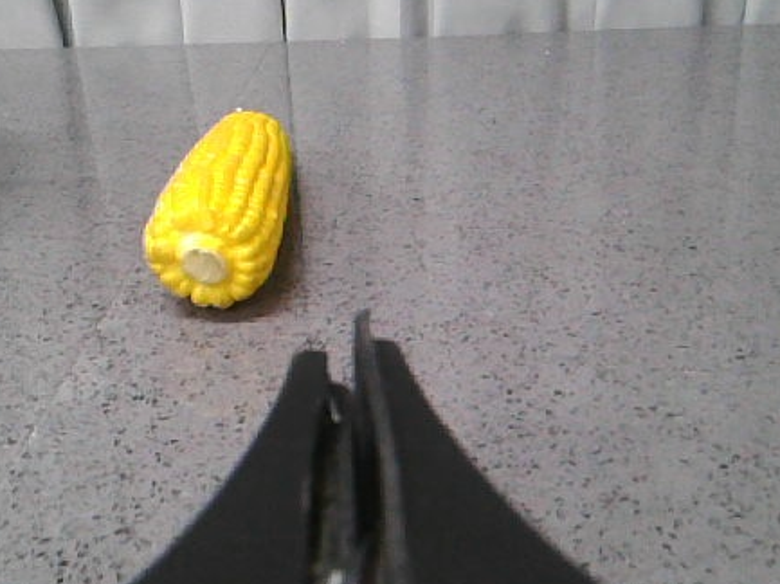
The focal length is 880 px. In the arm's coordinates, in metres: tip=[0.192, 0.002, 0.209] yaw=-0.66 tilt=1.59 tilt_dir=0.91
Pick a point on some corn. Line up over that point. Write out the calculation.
Corn: at (220, 208)
Where the gripper would land: below the picture
Gap right in the picture ≈ -0.051 m
Gap up in the picture ≈ 0.210 m
Picture right, in the arm's axes = (cos(yaw), sin(yaw)) = (cos(-0.66), sin(-0.66)) = (0.790, -0.613)
Picture up, in the arm's axes = (-sin(yaw), cos(yaw)) = (0.613, 0.790)
Move = gap right * picture right + gap up * picture up = -0.051 * (0.790, -0.613) + 0.210 * (0.613, 0.790) = (0.088, 0.197) m
Target = tip + move = (0.192, 0.002) + (0.088, 0.197) = (0.280, 0.199) m
Distance to move = sqrt(0.088^2 + 0.197^2) = 0.216 m
Lined up before moving (within 0.02 m)? 0.216 >= 0.02, so no
